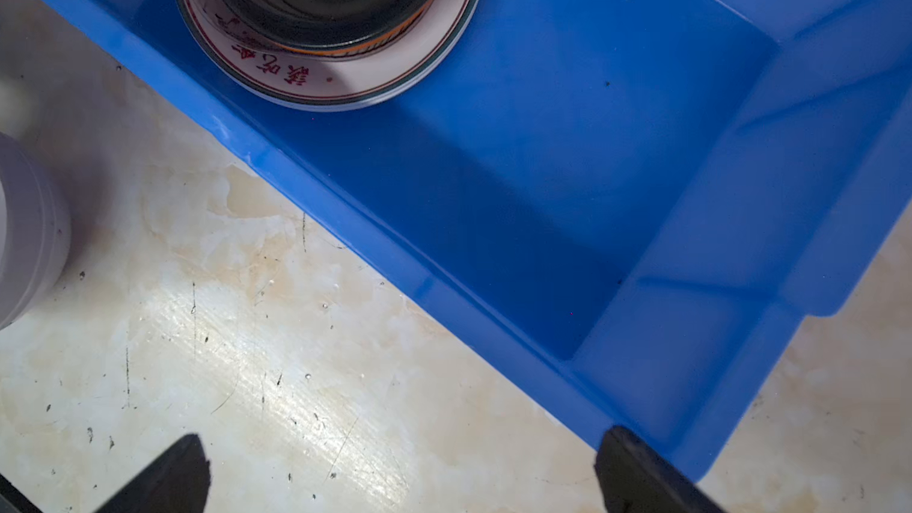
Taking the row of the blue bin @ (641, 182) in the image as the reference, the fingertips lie below it.
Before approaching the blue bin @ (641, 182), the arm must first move 139 millimeters to the right and 2 millimeters up.
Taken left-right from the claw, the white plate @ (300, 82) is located 55 millimeters to the left.
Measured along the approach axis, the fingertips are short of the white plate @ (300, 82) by 176 millimeters.
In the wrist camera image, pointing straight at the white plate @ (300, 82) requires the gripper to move up.
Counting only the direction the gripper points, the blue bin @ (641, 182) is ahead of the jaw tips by 153 millimeters.
